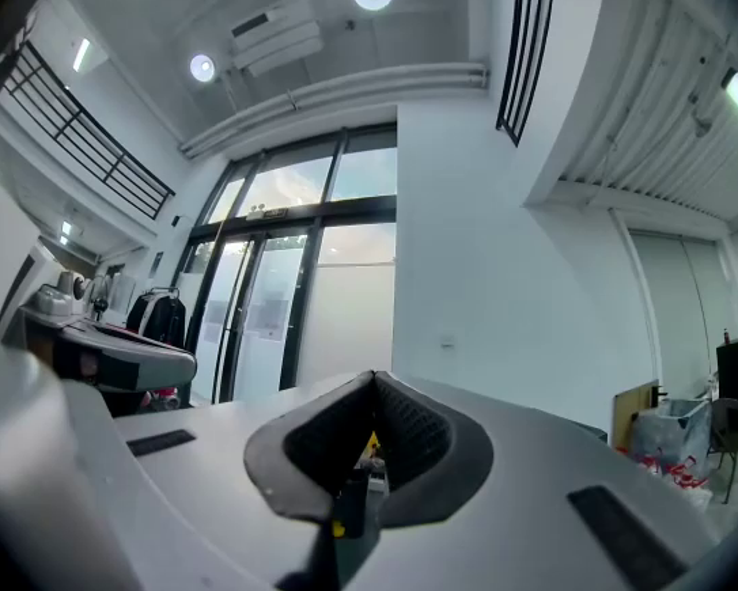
dist the point at x=485, y=349 to the point at x=537, y=353? (Unit: feet)

1.3

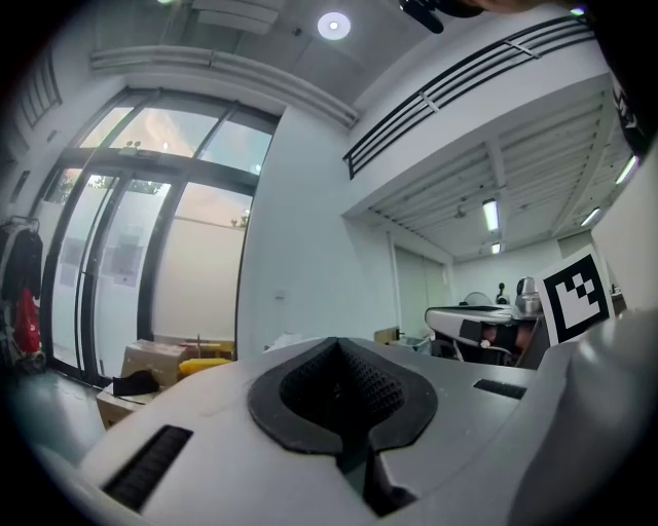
dist the point at x=287, y=197 to the point at x=372, y=197? (Unit: feet)

3.4

